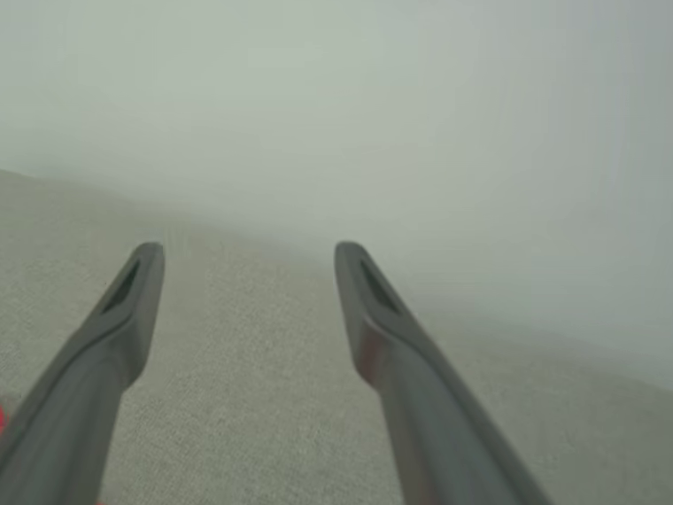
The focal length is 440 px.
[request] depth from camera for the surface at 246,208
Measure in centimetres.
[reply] Depth: 67.2 cm.
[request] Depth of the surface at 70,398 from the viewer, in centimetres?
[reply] Roughly 6.1 cm from the viewpoint.
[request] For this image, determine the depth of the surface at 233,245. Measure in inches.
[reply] The depth is 19.7 in.
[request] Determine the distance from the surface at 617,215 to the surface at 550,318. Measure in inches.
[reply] About 6.2 in apart.
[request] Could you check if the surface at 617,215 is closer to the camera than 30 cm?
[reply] No
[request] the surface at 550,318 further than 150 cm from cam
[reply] No
